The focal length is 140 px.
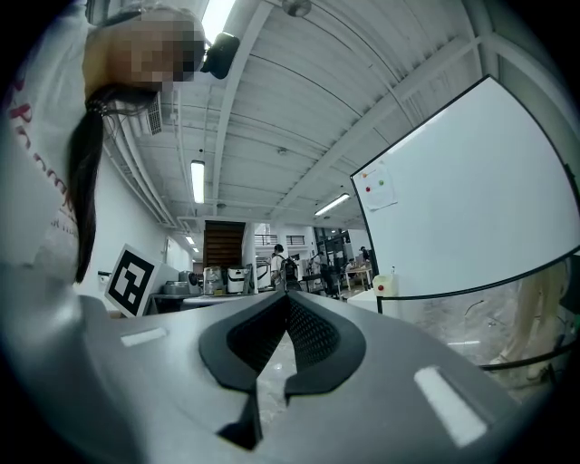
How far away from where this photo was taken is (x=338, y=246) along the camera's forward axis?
389.5 cm

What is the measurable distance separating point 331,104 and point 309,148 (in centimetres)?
69.8

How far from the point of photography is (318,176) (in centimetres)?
222.2

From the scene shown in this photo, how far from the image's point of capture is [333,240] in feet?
12.935

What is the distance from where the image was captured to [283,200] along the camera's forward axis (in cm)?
315.3

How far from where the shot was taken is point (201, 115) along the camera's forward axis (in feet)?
3.494

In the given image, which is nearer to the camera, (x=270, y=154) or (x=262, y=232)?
(x=270, y=154)

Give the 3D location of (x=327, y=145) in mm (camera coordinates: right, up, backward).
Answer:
(548, 1231, -1809)

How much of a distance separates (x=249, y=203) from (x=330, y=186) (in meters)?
1.820

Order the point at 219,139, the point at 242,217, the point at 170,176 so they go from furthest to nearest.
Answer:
the point at 242,217
the point at 170,176
the point at 219,139

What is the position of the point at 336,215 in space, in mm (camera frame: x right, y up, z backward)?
(1398, 406, -4020)

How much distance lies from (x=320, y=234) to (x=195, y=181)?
10.629 feet

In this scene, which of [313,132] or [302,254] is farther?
[302,254]

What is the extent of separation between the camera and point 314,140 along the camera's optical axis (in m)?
1.701

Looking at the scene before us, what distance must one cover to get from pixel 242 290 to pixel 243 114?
11.945ft

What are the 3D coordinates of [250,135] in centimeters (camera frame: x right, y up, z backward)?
(-50.8, 118.5, -150.9)

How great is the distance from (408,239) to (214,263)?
4.460 meters

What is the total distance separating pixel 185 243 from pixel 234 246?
5.340ft

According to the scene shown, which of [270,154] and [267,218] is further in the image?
[267,218]

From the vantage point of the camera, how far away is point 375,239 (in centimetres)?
72.2

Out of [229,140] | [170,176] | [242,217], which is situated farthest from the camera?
[242,217]

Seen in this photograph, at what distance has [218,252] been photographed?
3778 millimetres

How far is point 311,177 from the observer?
228.8 centimetres
